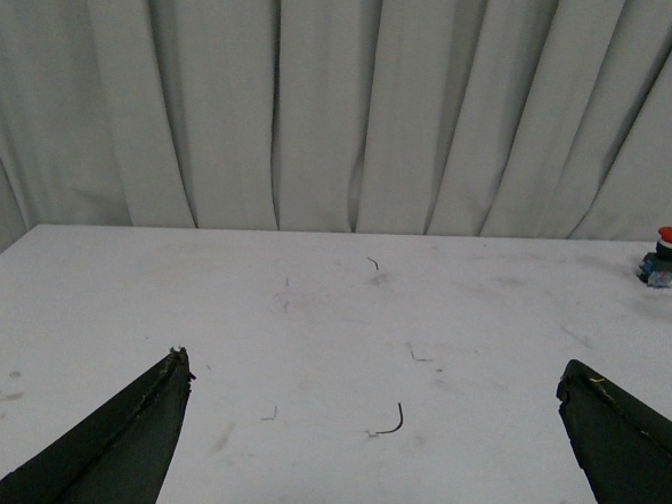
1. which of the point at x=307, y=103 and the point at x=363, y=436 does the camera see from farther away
The point at x=307, y=103
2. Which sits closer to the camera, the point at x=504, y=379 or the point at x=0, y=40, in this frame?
The point at x=504, y=379
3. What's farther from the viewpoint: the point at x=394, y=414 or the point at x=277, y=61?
The point at x=277, y=61
